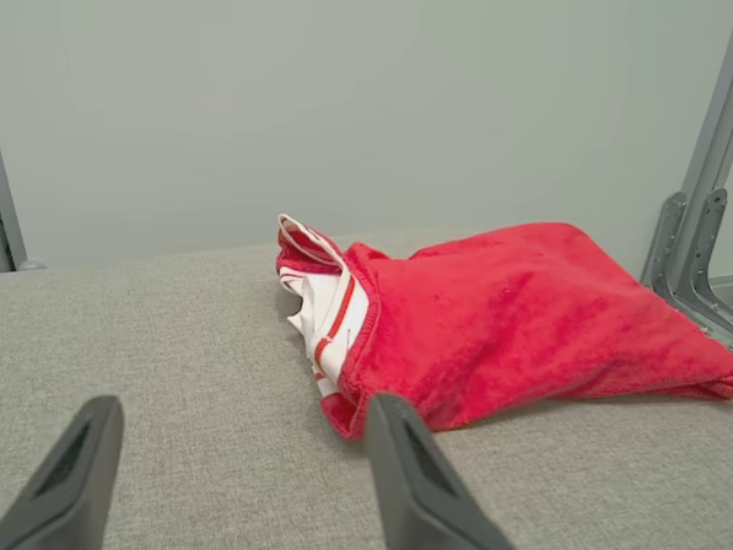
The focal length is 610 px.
Of the spot at pixel (x=484, y=192) and the spot at pixel (x=453, y=262), the more remote from the camera is the spot at pixel (x=484, y=192).
The distance from the camera to the spot at pixel (x=521, y=4) is 837mm.
Taking depth into account, the spot at pixel (x=89, y=328) and the spot at pixel (x=484, y=192) are 699mm apart.
The spot at pixel (x=46, y=356) appears at a camera distance of 297mm.
Of the spot at pixel (x=89, y=328) and the spot at pixel (x=122, y=36), the one in front from the camera's view is the spot at pixel (x=89, y=328).
